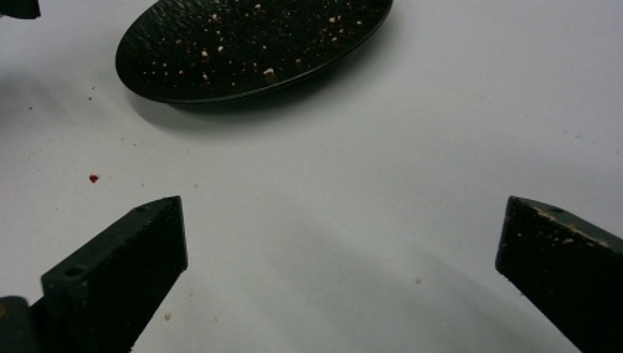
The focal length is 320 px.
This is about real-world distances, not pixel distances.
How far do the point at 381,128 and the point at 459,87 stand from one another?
5.3 cm

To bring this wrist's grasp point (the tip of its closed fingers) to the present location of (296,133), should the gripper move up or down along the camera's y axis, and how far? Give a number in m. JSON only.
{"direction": "up", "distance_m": 0.031}

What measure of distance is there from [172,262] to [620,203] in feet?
0.532

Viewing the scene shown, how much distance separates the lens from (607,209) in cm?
12.4

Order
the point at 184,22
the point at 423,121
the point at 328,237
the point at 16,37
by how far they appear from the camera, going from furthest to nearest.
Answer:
1. the point at 16,37
2. the point at 184,22
3. the point at 423,121
4. the point at 328,237

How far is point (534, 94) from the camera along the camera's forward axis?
167 mm

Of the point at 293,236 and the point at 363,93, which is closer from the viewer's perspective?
the point at 293,236

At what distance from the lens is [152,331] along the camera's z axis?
128mm

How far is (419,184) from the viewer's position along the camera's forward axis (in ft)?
0.483

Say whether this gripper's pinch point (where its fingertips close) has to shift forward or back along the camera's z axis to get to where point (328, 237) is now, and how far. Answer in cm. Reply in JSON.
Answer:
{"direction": "forward", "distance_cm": 2.7}

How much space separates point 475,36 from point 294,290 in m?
0.195

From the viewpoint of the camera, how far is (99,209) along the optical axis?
0.575 ft

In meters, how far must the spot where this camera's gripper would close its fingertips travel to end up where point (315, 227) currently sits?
0.036

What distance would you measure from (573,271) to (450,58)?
165mm

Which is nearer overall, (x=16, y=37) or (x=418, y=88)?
(x=418, y=88)

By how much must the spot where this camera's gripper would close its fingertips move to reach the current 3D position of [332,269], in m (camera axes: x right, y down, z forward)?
(0.000, 0.032, 0.018)

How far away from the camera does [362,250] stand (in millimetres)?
133

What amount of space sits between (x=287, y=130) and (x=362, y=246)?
0.276 ft

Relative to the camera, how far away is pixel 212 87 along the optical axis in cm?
19.6

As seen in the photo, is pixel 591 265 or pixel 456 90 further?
pixel 456 90

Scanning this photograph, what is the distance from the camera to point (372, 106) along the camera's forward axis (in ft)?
0.607

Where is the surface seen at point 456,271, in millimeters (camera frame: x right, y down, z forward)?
(55, 36, 121)

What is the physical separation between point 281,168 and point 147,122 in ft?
0.364

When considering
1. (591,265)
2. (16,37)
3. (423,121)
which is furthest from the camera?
(16,37)

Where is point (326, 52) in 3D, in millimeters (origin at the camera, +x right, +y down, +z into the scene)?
(10, -75, 193)

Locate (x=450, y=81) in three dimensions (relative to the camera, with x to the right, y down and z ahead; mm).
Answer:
(81, -55, 185)

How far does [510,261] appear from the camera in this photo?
83 mm
